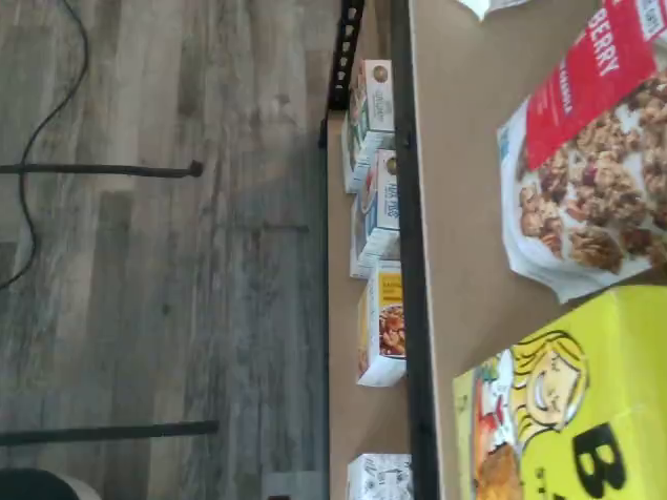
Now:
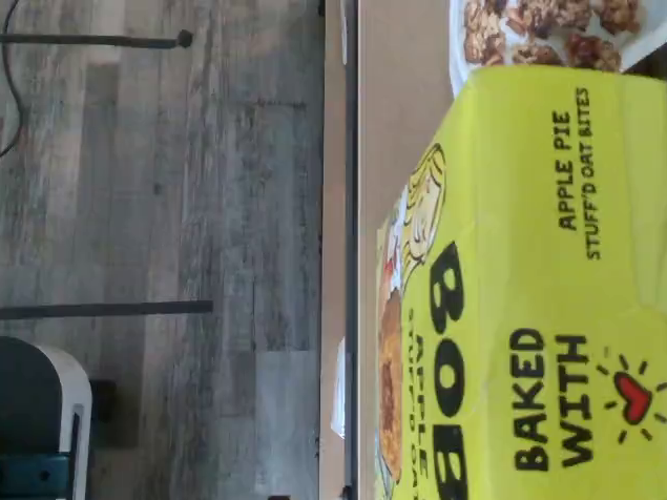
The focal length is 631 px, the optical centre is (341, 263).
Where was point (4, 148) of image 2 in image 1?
[17, 273]
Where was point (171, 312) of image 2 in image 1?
[177, 434]
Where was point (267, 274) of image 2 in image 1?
[273, 393]
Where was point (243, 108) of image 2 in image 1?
[249, 232]
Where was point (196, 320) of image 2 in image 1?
[202, 442]
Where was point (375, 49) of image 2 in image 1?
[437, 219]
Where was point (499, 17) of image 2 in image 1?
[557, 205]
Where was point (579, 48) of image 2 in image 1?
[632, 236]
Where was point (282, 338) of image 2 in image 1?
[288, 459]
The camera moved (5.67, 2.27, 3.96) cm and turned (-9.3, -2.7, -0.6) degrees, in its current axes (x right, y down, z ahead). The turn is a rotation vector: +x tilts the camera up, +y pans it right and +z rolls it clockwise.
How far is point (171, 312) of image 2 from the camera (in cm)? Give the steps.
Match in image 1: (177, 434)
Lens distortion: small
Without the rotation = (177, 434) rotated by (9.3, 2.7, 0.6) degrees = (212, 325)
Shift in x = 212 - 171 = 41 px
Pixels from centre = 212 - 341 = -129 px
Depth = (focal length * move right - pixels from centre * move ahead) / shift = (631 * 5.67 - (-129) * 3.96) / 41 = (3577.77 - (-510.84)) / 41 = 4088.61 / 41 = 99.7 cm
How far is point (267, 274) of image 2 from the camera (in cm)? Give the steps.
Match in image 1: (273, 393)
Lens distortion: small
Without the rotation = (273, 393) rotated by (9.3, 2.7, 0.6) degrees = (303, 288)
Shift in x = 303 - 267 = 36 px
Pixels from centre = 303 - 341 = -38 px
Depth = (focal length * move right - pixels from centre * move ahead) / shift = (631 * 5.67 - (-38) * 3.96) / 36 = (3577.77 - (-150.48)) / 36 = 3728.25 / 36 = 103.6 cm
